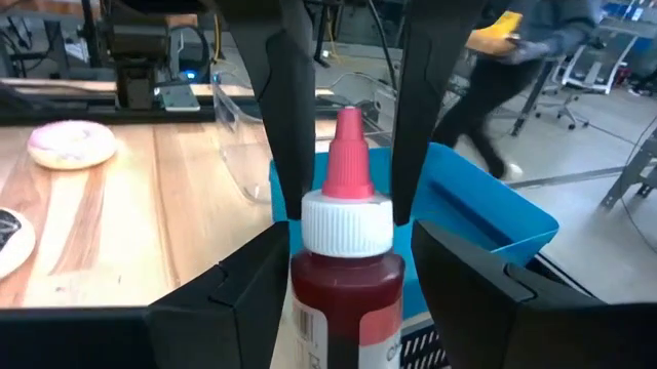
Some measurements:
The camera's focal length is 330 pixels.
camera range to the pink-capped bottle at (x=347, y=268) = 8.9 centimeters
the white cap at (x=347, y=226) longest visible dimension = 2.5 centimeters
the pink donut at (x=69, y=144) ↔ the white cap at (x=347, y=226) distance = 41.7 centimeters
